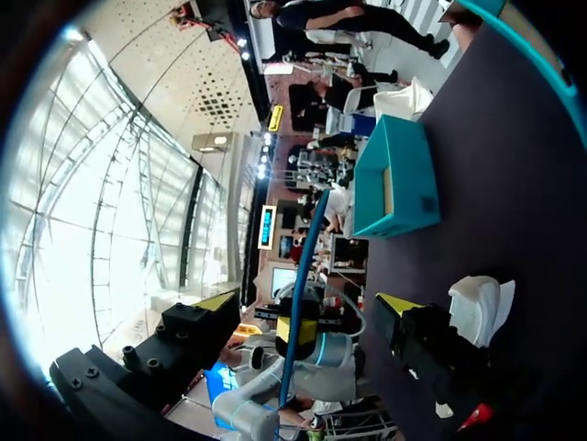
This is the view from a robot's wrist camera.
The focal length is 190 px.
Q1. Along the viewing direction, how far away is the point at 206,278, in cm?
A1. 609.3 cm.

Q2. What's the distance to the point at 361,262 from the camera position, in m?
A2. 2.797 m.

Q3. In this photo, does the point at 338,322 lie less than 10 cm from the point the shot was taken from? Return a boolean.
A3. False

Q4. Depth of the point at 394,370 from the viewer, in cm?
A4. 45.8 cm.

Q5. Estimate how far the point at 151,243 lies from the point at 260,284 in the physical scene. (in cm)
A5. 431.0 cm.

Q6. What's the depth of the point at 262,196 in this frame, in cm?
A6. 755.8 cm.

